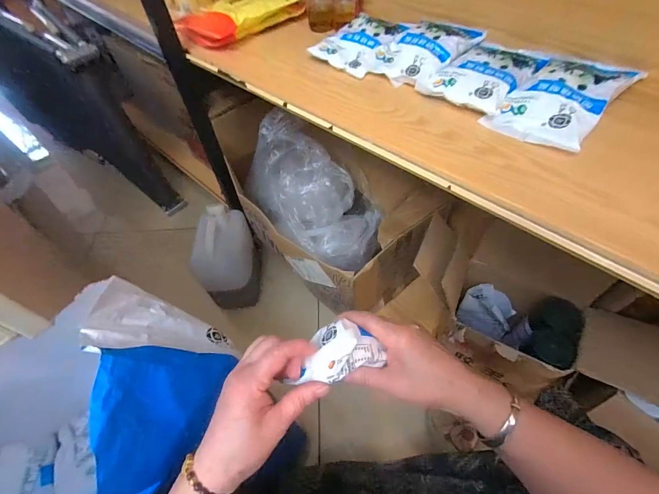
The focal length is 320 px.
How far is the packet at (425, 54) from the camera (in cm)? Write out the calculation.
Opposite edges: (392, 84), (477, 29)
Actual size ~ 15.9 cm
Size in pixels = sqrt((477 - 392)**2 + (84 - 29)**2) = 101 px
Depth = focal length * actual size / size in pixels = 320 * 15.9 / 101 = 50.4 cm
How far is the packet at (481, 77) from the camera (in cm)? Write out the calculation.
Opposite edges: (415, 88), (549, 58)
Actual size ~ 19.7 cm
Size in pixels = sqrt((549 - 415)**2 + (88 - 58)**2) = 137 px
Depth = focal length * actual size / size in pixels = 320 * 19.7 / 137 = 46.0 cm
